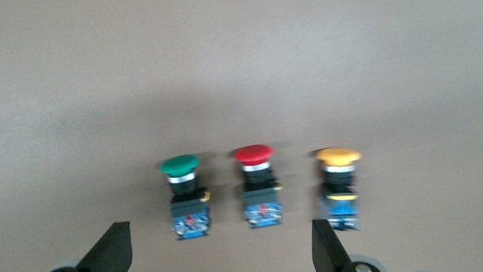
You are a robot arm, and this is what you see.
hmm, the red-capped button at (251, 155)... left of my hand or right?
Right.
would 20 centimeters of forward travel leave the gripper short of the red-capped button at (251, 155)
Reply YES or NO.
NO
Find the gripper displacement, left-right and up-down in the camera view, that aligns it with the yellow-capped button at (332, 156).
It needs 10.2 centimeters to the right and 0.1 centimeters up.
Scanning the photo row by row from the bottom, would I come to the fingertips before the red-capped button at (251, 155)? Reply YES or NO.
YES.
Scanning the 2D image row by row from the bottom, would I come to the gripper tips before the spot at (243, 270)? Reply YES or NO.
NO.
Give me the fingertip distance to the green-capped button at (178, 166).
14.5 centimeters, roughly.
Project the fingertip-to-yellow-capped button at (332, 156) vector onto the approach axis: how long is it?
About 14.2 centimeters.
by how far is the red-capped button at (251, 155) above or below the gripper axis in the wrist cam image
Just 0.3 centimeters up.
